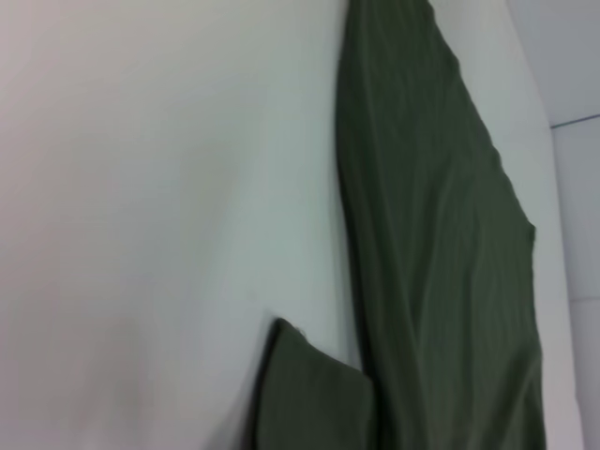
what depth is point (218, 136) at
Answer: 23.9 cm.
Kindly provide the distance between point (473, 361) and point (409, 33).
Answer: 27.6 cm.
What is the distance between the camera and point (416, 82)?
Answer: 47.7 cm.
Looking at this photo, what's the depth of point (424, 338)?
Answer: 39.1 cm.
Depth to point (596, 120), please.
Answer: 110.3 cm.
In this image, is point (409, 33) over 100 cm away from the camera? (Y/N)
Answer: N.
